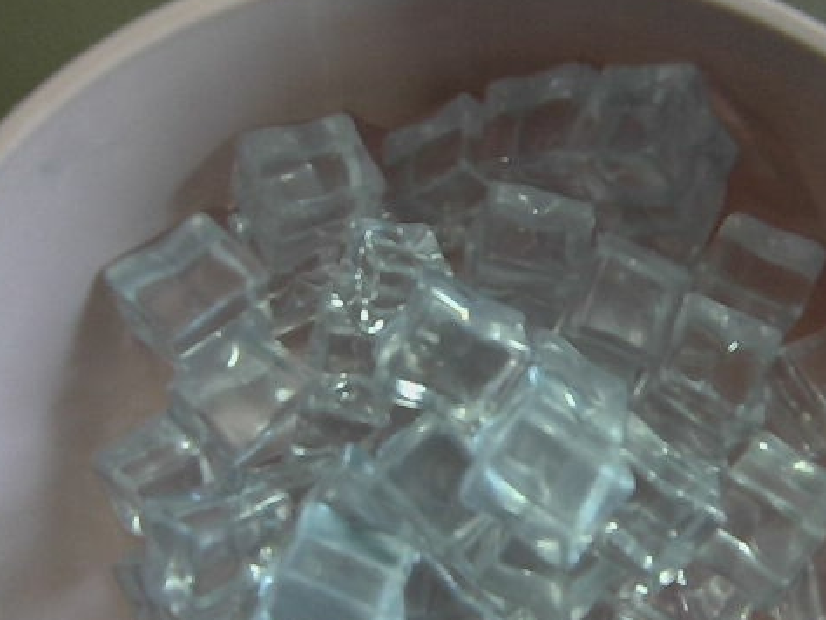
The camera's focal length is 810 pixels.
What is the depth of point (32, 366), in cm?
15.2
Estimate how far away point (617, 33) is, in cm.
12.8
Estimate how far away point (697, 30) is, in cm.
11.7
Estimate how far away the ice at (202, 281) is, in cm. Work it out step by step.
True span ≈ 2.8 cm
Endpoints: (130, 324), (250, 254)
Apparent span = sqrt((250 - 130)^2 + (324 - 254)^2) = 139 px
Depth = focal length * true span / apparent span = 810 * 2.8 / 139 = 16.3 cm
